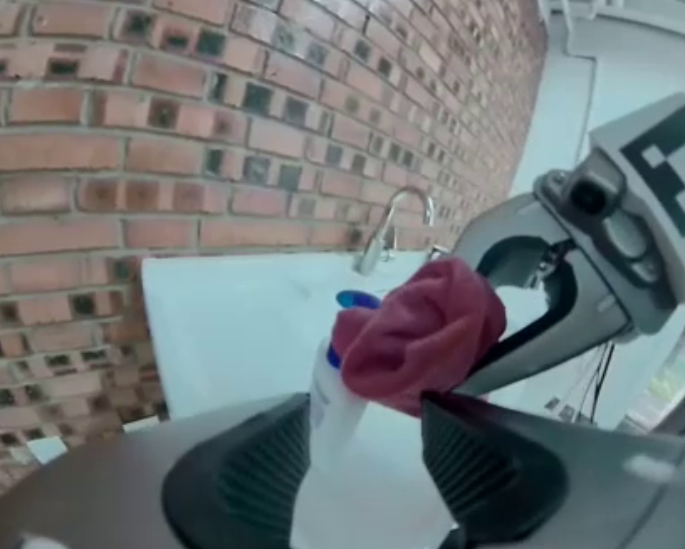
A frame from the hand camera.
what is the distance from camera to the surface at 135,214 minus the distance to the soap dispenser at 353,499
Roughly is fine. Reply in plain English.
The surface at 135,214 is farther by 15 centimetres.
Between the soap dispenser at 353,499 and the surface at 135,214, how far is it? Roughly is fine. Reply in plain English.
Close to 48 centimetres.
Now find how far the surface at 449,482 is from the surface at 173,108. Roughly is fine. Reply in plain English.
roughly 50 centimetres
